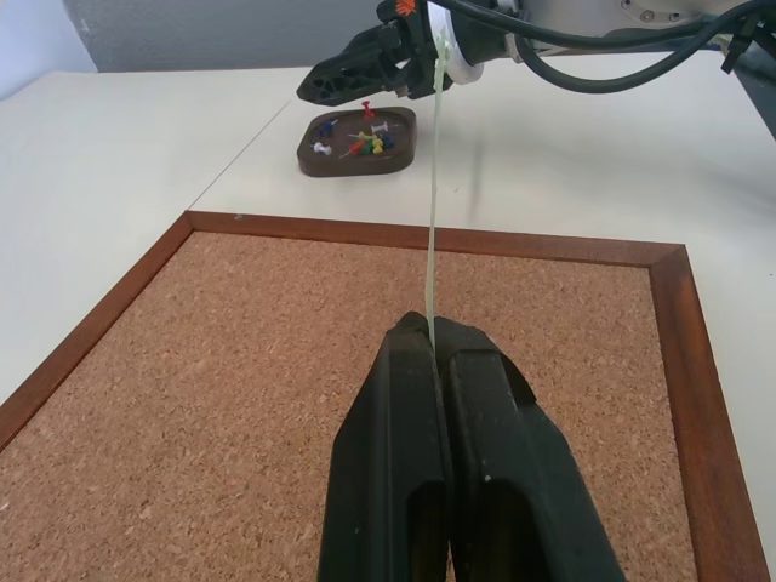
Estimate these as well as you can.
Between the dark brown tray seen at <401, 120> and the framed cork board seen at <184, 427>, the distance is 280 mm.
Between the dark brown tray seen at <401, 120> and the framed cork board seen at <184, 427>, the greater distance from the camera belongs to the dark brown tray.
